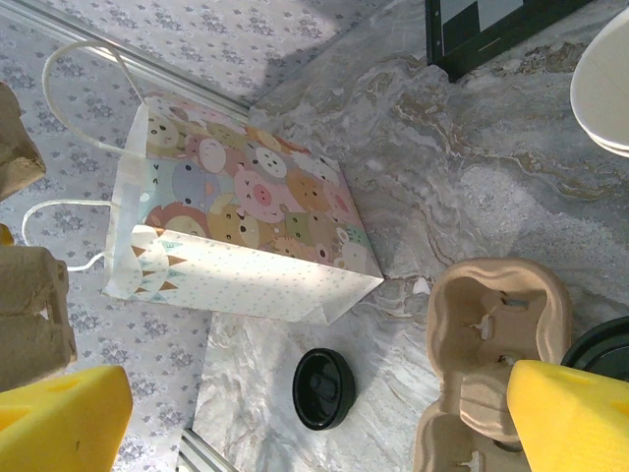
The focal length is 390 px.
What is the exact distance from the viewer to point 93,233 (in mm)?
727

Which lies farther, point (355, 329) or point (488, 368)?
point (355, 329)

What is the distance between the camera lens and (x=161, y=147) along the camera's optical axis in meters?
0.333

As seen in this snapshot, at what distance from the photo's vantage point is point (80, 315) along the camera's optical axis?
699 millimetres

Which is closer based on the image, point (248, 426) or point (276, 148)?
point (276, 148)

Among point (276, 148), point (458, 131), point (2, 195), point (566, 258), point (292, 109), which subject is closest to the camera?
point (2, 195)

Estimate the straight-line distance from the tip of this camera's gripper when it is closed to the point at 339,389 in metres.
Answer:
0.355

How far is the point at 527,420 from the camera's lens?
8.7 centimetres

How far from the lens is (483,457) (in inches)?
12.03

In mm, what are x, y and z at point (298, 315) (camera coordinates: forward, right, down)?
(454, -21, 93)

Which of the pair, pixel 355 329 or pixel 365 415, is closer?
pixel 365 415

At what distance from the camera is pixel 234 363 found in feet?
2.224

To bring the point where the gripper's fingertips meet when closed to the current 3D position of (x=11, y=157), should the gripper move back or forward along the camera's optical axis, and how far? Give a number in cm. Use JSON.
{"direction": "forward", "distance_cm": 12.0}

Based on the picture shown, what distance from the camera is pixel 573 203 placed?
11.80 inches

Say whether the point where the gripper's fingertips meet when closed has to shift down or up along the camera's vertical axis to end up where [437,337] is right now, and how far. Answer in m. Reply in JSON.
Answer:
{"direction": "down", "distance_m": 0.048}

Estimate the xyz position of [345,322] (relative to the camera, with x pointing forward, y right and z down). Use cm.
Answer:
(47.6, 3.7, 10.6)

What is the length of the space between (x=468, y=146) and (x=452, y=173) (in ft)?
0.102

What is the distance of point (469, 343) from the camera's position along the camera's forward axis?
1.052ft

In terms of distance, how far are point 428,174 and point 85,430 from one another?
40.2 centimetres

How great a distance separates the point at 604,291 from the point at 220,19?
0.692 metres

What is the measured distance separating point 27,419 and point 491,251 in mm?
349

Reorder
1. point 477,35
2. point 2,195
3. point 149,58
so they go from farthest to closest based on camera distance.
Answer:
1. point 149,58
2. point 477,35
3. point 2,195

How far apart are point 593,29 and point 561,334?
25.7 centimetres

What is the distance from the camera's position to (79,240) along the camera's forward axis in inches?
28.01

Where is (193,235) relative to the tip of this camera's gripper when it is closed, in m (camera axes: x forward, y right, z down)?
(0.216, -0.100, -0.036)

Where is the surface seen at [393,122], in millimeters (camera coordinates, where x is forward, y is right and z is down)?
(489, 99, -145)

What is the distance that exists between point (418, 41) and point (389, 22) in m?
0.084
